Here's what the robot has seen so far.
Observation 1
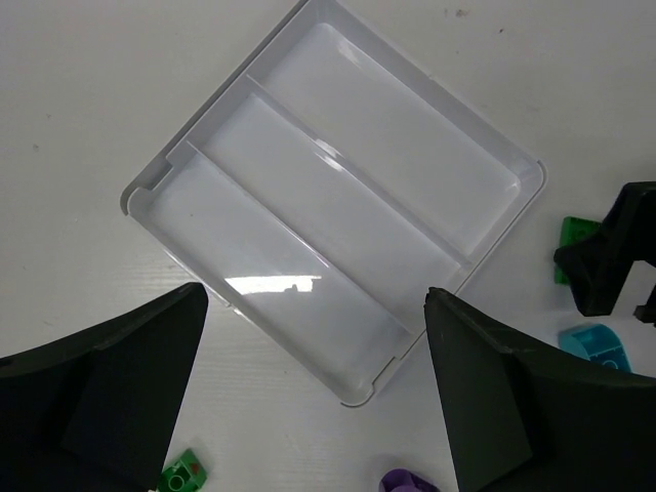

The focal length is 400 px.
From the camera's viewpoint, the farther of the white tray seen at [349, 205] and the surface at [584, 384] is the white tray seen at [349, 205].
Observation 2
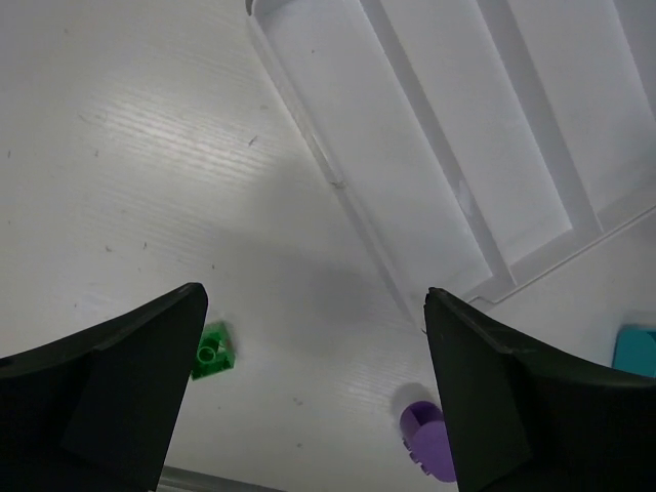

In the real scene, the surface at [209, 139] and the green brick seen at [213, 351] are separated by 15.5 centimeters, point to point.
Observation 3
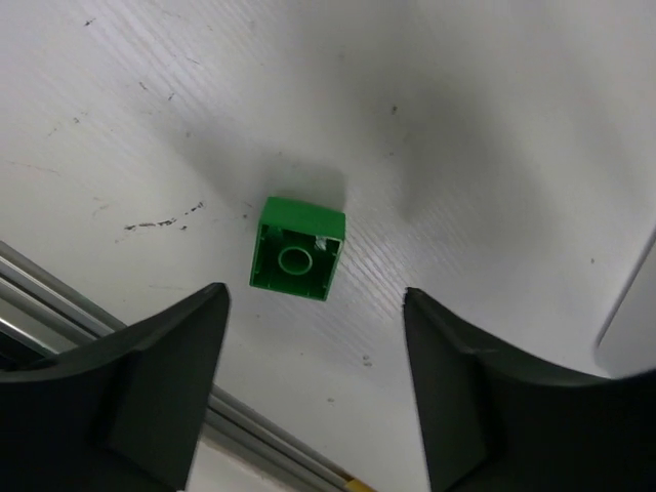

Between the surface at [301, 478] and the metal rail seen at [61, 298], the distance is 20.3 centimeters.
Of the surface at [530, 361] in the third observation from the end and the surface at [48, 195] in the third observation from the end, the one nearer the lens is the surface at [530, 361] in the third observation from the end.
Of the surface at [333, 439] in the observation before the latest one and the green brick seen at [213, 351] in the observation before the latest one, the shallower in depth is the green brick seen at [213, 351] in the observation before the latest one.
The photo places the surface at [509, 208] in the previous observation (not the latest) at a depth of 32.7 centimeters.
